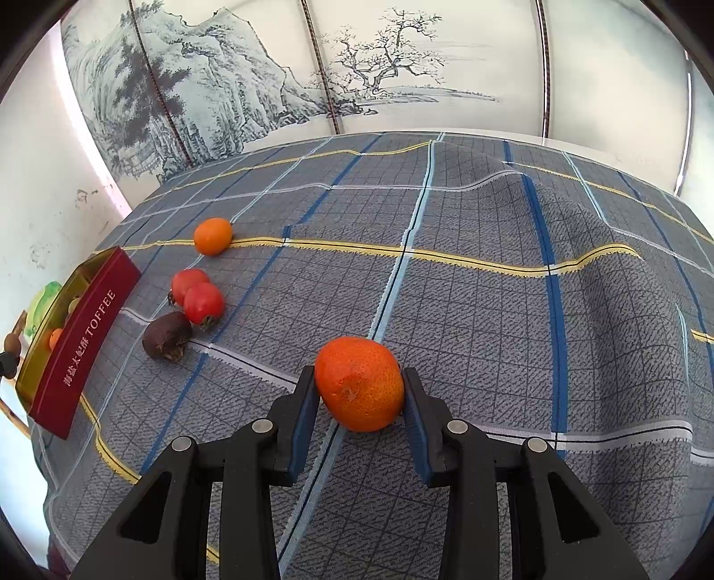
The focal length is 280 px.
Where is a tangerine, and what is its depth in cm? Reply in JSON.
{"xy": [360, 384], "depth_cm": 9.4}
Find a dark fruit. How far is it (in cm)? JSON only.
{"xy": [168, 336], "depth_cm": 14.8}
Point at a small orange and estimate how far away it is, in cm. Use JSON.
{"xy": [213, 237], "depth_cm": 22.6}
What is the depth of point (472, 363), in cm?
12.7
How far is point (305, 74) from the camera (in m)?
0.469
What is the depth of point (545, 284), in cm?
14.4
